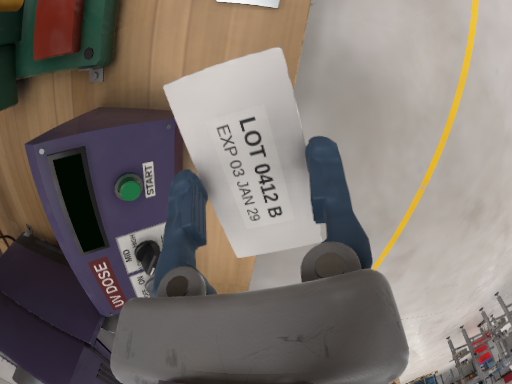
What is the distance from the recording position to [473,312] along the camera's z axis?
8.513 feet

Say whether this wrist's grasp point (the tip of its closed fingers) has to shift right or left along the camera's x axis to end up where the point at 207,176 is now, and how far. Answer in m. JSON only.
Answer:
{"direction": "left", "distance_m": 0.025}

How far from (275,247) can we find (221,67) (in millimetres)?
113

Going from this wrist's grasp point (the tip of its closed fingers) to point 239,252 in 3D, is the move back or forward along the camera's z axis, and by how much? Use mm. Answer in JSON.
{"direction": "forward", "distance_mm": 33}

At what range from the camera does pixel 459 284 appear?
195.4 cm

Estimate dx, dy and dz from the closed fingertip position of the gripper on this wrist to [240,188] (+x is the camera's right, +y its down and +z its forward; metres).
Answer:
(-0.007, 0.010, 0.006)

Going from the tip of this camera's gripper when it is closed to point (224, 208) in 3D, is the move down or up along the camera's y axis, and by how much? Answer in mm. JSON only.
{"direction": "down", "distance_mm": 21}

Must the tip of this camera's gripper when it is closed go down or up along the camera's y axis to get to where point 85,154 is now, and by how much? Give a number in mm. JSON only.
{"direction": "up", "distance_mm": 21}

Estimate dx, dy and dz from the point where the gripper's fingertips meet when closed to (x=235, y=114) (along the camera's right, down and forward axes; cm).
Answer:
(-0.8, -2.6, -1.6)

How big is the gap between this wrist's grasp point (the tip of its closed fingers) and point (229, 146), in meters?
0.018

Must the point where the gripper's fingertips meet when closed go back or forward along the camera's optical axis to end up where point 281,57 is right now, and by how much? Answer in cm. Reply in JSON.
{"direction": "back", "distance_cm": 3.0}

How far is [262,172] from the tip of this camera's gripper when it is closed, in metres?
0.005

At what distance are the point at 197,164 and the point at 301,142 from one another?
5.6cm

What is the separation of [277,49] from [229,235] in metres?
0.111

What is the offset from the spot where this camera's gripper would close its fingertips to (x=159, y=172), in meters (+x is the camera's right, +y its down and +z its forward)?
(-0.097, -0.009, 0.101)

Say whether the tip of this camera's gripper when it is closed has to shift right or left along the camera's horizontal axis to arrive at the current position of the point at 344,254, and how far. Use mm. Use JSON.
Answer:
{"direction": "right", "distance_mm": 28}

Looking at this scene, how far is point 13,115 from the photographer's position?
21.8 cm

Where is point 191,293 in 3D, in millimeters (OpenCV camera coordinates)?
(-21, 33, 68)

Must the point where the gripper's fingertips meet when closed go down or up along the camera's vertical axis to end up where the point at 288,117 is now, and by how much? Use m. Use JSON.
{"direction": "up", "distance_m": 0.024}

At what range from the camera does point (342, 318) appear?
0.126ft
